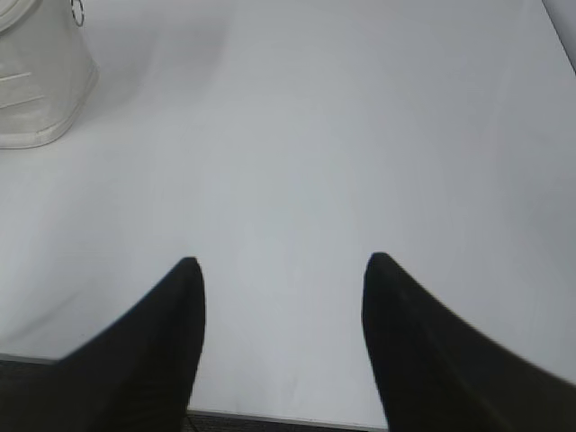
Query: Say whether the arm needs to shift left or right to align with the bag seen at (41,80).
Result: left
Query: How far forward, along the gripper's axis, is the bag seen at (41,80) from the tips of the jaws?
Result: 32.7 centimetres
